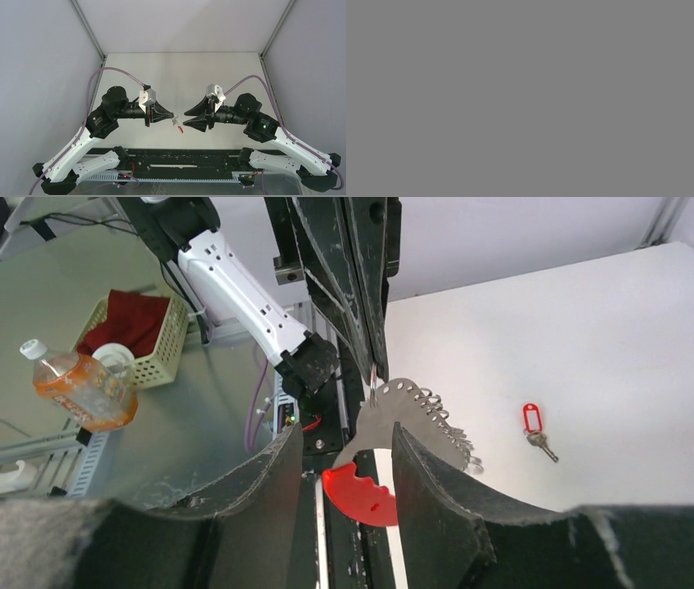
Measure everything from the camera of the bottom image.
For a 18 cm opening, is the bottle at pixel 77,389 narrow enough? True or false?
True.
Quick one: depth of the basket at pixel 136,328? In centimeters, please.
79.5 cm.
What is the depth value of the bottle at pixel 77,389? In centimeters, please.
58.0 cm.
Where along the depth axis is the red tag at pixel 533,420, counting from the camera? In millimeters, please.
531 mm.
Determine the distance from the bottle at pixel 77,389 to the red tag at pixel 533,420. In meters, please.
0.733 m.
